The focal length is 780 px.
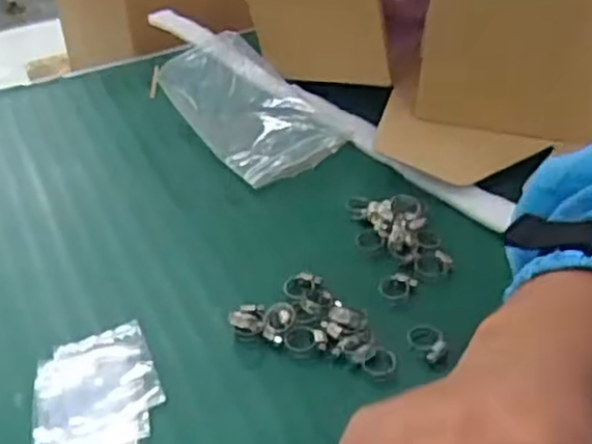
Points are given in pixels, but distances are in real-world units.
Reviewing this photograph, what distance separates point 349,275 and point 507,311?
231 millimetres

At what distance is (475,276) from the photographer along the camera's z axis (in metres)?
0.556

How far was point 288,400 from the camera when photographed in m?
0.479

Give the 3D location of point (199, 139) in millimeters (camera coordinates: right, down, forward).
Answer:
(-88, -75, 708)

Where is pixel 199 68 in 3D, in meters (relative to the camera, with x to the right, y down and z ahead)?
(-0.091, -0.145, 0.733)

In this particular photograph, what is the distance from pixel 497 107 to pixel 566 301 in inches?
13.70

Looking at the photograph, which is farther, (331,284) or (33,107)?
(33,107)

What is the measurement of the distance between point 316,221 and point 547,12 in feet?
0.768

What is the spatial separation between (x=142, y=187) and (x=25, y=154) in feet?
0.397

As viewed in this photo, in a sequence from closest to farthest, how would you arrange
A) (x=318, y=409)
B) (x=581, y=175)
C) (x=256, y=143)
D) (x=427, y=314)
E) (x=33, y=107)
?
(x=581, y=175) < (x=318, y=409) < (x=427, y=314) < (x=256, y=143) < (x=33, y=107)

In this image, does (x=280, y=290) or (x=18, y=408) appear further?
(x=280, y=290)

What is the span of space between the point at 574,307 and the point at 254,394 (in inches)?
8.89

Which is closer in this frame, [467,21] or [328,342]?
[328,342]

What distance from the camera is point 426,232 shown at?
588 millimetres

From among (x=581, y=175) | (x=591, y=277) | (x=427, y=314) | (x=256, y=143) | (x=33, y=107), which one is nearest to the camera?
(x=591, y=277)

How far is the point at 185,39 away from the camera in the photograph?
2.884 ft

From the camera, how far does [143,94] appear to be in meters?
0.783

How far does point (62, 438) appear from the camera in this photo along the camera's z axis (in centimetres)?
45.9

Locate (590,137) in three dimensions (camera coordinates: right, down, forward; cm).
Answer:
(24.4, -7.0, 65.1)

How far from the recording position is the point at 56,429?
0.463 meters

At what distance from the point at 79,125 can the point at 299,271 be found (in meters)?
0.307

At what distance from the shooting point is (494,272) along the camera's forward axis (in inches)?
21.97

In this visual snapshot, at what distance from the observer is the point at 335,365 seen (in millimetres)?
496
